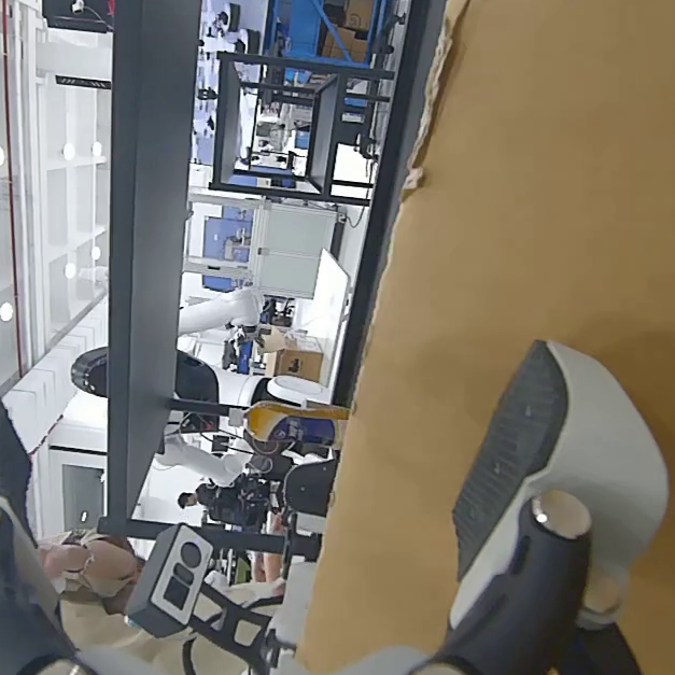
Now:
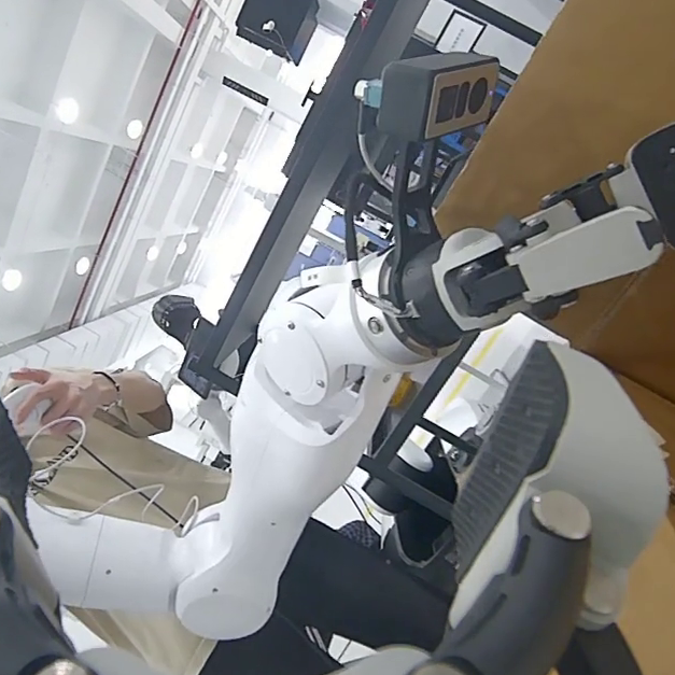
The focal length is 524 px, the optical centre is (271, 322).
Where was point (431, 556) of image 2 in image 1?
hidden
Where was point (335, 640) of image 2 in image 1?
out of view
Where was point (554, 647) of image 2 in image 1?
on the gripper
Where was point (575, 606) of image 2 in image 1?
on the gripper
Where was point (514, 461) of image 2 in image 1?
on the gripper
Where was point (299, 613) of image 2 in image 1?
out of view
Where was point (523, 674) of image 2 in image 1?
on the gripper
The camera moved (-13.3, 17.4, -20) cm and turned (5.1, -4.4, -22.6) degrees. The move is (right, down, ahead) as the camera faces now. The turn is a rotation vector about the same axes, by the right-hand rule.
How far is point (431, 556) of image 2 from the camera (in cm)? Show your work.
Match in image 1: hidden, so can't triangulate
Depth by eye ≈ 141.4 cm
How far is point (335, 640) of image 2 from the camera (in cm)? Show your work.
Match in image 1: out of view, so can't triangulate
Depth by eye ≈ 90.2 cm
